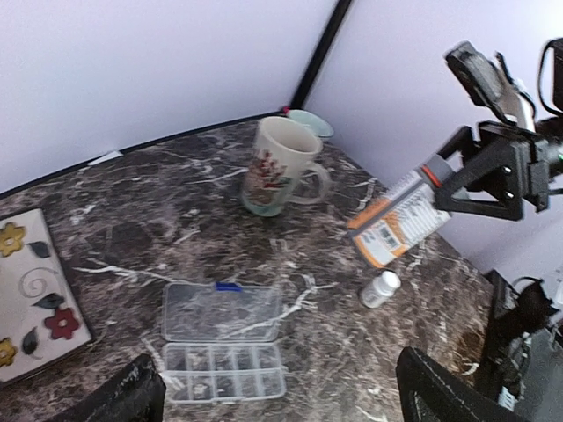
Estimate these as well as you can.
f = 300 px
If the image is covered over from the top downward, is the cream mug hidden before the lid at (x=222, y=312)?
yes
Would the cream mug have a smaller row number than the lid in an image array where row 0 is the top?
yes
